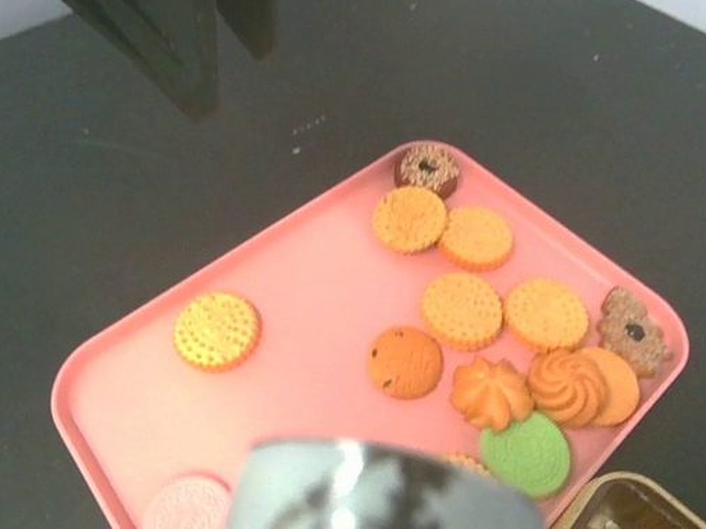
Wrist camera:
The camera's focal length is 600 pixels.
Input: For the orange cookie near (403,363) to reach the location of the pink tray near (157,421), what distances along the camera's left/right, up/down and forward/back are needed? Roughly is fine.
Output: left by 130 millimetres, then down by 26 millimetres, then back by 15 millimetres
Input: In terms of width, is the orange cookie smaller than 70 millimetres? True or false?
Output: true
